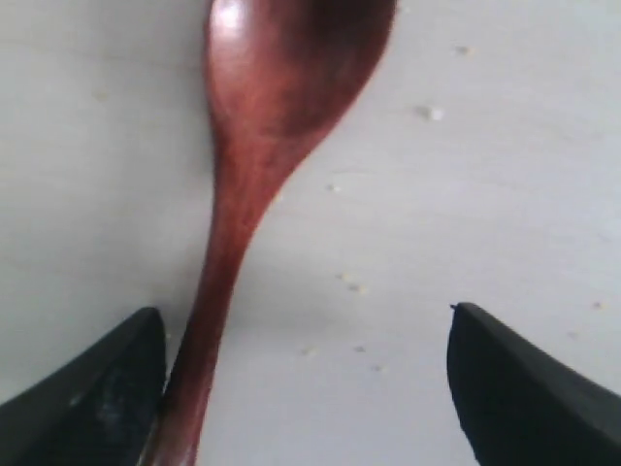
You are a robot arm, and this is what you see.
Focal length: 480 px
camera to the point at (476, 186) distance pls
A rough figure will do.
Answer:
approximately 5 inches
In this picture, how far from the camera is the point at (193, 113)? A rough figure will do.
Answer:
approximately 5 inches
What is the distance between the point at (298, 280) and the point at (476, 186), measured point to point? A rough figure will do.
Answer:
approximately 2 inches
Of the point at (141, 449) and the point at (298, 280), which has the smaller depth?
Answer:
the point at (141, 449)
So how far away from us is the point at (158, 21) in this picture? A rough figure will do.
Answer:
approximately 4 inches
